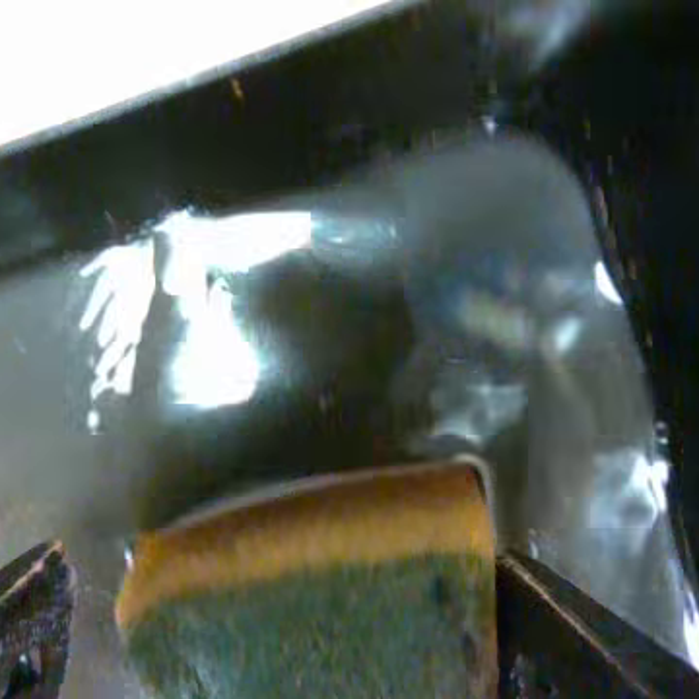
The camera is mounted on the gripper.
Query: How far does the sponge lie from the point of view of this shot? I need it in inches.
Result: 3.4 inches
Query: How far must I translate sideways so my jaws align with the sponge? I need it in inches.
Result: 0.2 inches to the right
